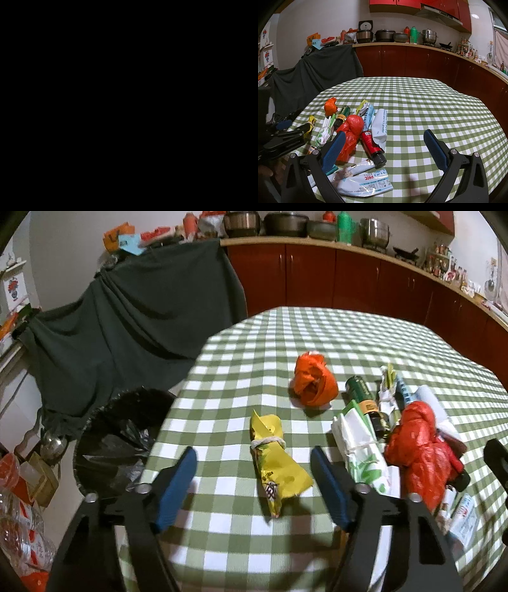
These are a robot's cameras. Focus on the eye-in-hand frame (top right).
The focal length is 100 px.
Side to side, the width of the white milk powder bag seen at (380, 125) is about 1.2 in.
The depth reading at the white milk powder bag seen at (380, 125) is 7.2 in.
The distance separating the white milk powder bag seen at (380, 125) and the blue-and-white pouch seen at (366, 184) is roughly 4.5 in.
